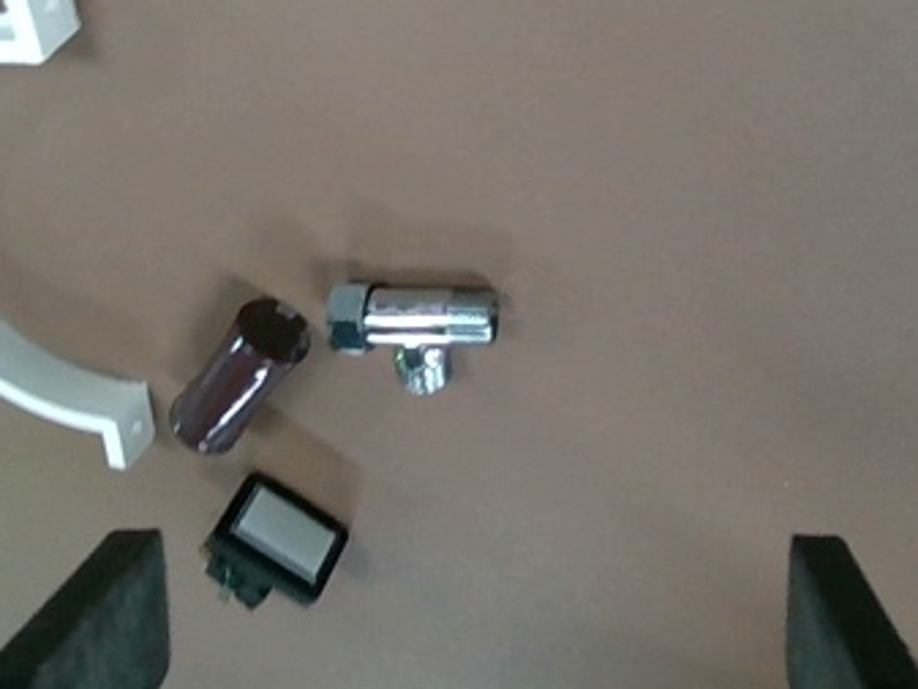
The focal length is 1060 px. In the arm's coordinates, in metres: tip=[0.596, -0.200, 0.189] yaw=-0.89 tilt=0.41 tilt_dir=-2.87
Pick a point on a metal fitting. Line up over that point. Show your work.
Metal fitting: pixel (420, 319)
Spot straight below the gripper: (610, 120)
Error right in the picture ≈ -0.063 m
Error up in the picture ≈ -0.071 m
Picture right, in the arm's axes = (cos(yaw), sin(yaw)) = (cos(-0.89), sin(-0.89)) = (0.629, -0.777)
Picture up, in the arm's axes = (-sin(yaw), cos(yaw)) = (0.777, 0.629)
Move = error right × picture right + error up × picture up = -0.063 × (0.629, -0.777) + (-0.071) × (0.777, 0.629) = (-0.095, 0.004) m
New position = tip + move = (0.596, -0.200) + (-0.095, 0.004) = (0.501, -0.196) m
Length of the move = √((-0.095)² + 0.004²) = 0.095 m
Already lined up (within 0.02 m)? 0.095 ≥ 0.02, so no
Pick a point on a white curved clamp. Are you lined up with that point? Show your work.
White curved clamp: pixel (53, 388)
Spot straight below the gripper: (610, 120)
Error right in the picture ≈ -0.218 m
Error up in the picture ≈ -0.122 m
Picture right, in the arm's axes = (cos(yaw), sin(yaw)) = (cos(-0.89), sin(-0.89)) = (0.629, -0.777)
Picture up, in the arm's axes = (-sin(yaw), cos(yaw)) = (0.777, 0.629)
Move = error right × picture right + error up × picture up = -0.218 × (0.629, -0.777) + (-0.122) × (0.777, 0.629) = (-0.232, 0.093) m
New position = tip + move = (0.596, -0.200) + (-0.232, 0.093) = (0.364, -0.107) m
Length of the move = √((-0.232)² + 0.093²) = 0.250 m
Lined up (within 0.02 m)? 0.250 ≥ 0.02, so no
